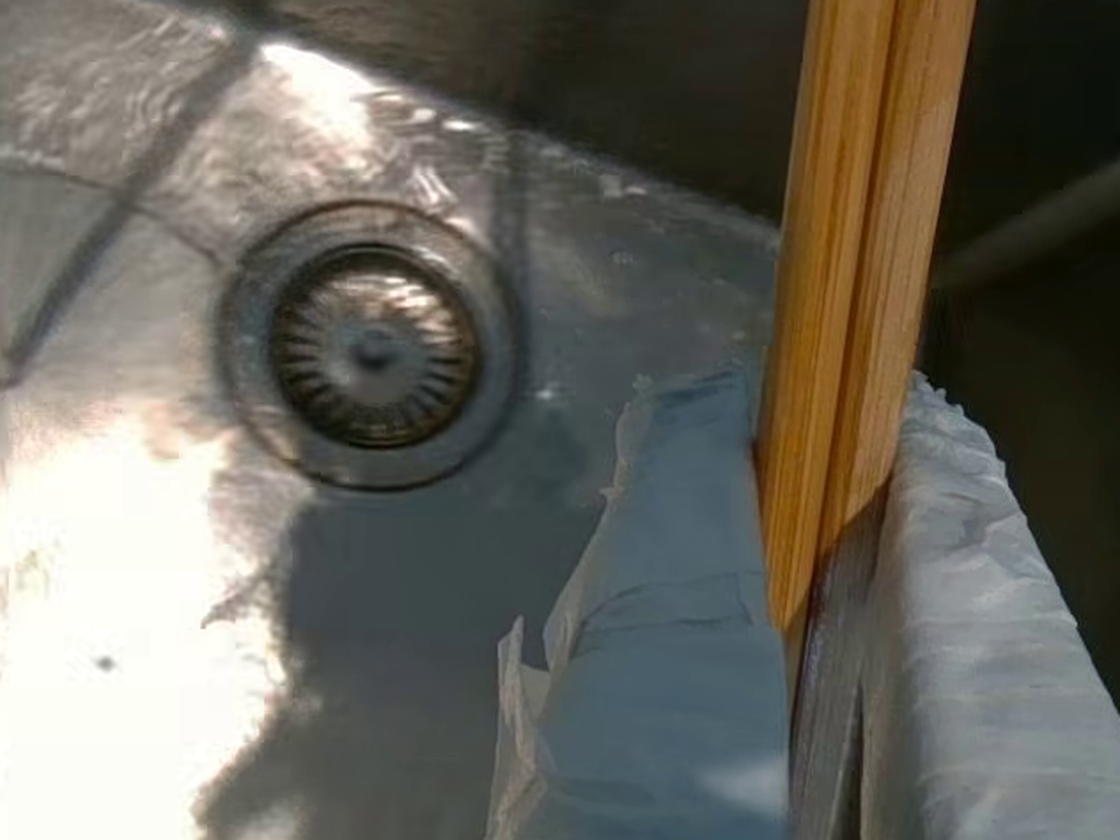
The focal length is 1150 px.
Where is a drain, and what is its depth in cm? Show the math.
Pixel: (371, 319)
Edges: (227, 346), (513, 346)
Size in pixels = 513 - 227 = 286 px
True size ≈ 11.5 cm
Distance from the camera = focal length × true size / size in pixels = 1150 × 11.5 / 286 = 46.2 cm
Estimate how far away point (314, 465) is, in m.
0.459
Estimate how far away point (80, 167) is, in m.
0.441
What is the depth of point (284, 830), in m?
0.433
